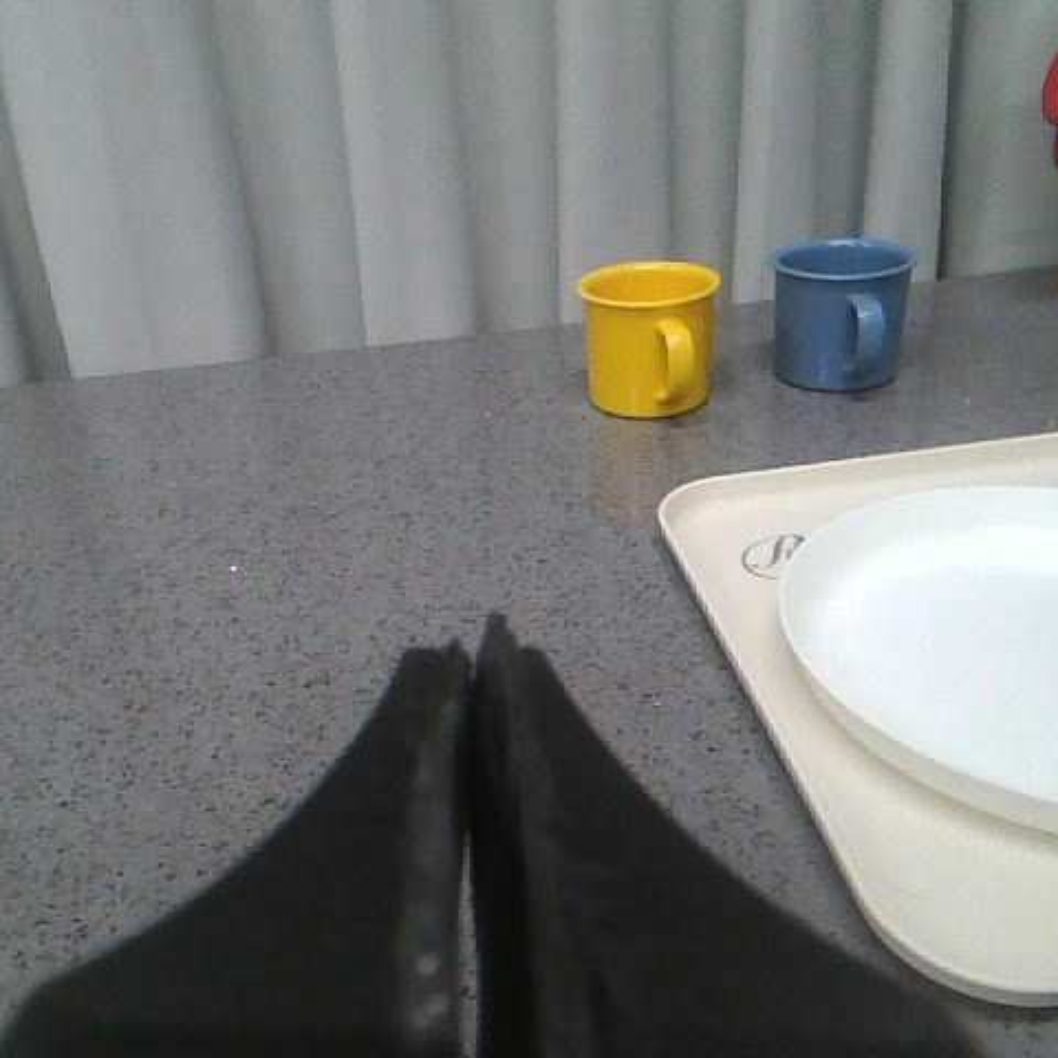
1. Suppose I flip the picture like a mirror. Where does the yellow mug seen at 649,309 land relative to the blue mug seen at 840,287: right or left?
Right
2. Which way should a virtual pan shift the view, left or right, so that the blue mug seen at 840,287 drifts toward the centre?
Right
